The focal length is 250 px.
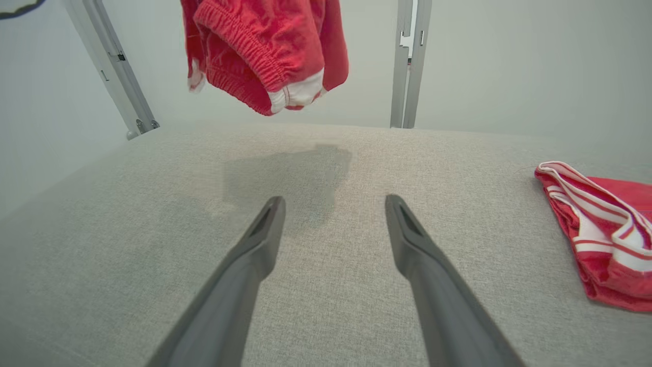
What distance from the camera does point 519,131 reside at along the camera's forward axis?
0.698 m

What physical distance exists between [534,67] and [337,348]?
0.775 metres

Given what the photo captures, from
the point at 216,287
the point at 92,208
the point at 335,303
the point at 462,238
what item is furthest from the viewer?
the point at 92,208

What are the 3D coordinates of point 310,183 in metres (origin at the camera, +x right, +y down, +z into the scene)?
(-0.021, 0.001, 0.347)

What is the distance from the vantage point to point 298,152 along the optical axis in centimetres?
42.2

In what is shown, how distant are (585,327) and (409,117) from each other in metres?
0.669

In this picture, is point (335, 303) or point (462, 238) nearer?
point (335, 303)

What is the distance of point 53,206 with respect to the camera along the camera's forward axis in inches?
14.72

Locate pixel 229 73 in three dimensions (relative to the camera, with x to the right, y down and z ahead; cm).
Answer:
(-8.0, -9.2, 20.9)

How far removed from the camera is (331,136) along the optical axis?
0.468 metres

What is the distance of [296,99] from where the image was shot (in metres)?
0.211

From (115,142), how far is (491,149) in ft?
3.735

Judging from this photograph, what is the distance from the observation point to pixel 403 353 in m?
0.188

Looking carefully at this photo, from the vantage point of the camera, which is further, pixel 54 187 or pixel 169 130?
pixel 169 130

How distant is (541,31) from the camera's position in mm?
561

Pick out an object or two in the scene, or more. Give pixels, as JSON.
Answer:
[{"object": "elastic band", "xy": [244, 50]}]

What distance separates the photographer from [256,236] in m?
0.086

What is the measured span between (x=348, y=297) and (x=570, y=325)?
6.90 inches
